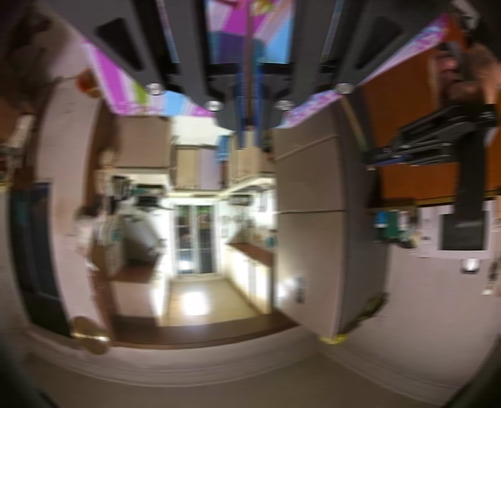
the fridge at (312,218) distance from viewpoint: 1.0 m.
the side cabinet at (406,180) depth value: 0.7 m.
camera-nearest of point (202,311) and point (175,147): Point (202,311).
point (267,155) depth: 1.8 m.
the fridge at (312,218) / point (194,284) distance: 2.8 m.
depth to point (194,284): 3.0 m.
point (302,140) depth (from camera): 1.0 m.
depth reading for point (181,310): 2.0 m.
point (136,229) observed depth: 1.8 m.
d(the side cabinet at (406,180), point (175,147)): 2.8 m.
